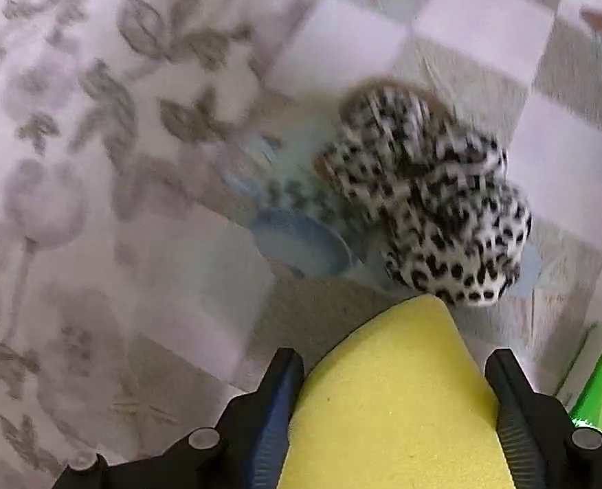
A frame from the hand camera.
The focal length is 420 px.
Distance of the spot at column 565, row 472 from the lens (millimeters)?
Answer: Roughly 60 millimeters
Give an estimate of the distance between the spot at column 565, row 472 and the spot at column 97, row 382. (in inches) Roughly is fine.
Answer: Roughly 8 inches
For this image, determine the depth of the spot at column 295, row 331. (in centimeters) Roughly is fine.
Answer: Roughly 19 centimeters
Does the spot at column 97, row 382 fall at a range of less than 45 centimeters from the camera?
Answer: Yes
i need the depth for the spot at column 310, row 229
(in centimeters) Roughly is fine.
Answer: Roughly 20 centimeters
